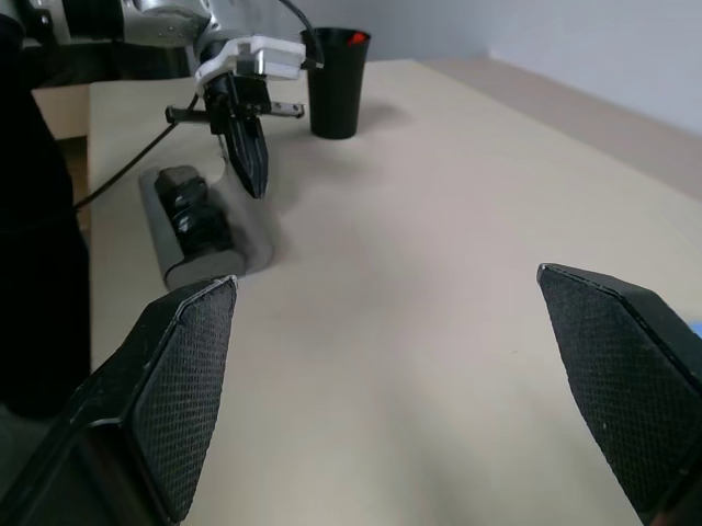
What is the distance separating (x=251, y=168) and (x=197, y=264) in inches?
4.04

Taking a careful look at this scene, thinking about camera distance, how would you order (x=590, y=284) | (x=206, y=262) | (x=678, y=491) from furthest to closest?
1. (x=206, y=262)
2. (x=590, y=284)
3. (x=678, y=491)

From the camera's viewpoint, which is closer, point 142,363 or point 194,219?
point 142,363

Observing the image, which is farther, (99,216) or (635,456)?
(99,216)

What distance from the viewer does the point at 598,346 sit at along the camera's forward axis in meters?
0.078

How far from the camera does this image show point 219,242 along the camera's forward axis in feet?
1.066

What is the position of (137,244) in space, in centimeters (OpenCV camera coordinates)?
(-17.5, -1.5, 36.1)

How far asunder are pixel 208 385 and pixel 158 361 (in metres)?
0.020

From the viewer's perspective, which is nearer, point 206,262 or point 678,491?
point 678,491

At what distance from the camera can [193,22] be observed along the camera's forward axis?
0.374m

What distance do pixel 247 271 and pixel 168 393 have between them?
282 mm

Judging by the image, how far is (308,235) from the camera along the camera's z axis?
15.01 inches

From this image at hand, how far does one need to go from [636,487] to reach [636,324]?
0.026 m

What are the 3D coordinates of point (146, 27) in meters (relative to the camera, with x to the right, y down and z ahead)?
(-0.173, -0.203, 0.370)

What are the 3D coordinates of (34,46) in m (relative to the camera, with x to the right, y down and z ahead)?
(-0.284, -0.197, 0.389)

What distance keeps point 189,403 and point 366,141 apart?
0.498m

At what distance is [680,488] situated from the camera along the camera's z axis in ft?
0.197

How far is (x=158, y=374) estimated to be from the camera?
0.203 ft

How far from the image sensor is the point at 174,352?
6.7cm

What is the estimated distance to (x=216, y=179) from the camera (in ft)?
1.456

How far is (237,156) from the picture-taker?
36.4 centimetres

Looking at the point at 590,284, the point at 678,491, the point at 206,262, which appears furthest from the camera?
the point at 206,262

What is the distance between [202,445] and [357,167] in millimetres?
431
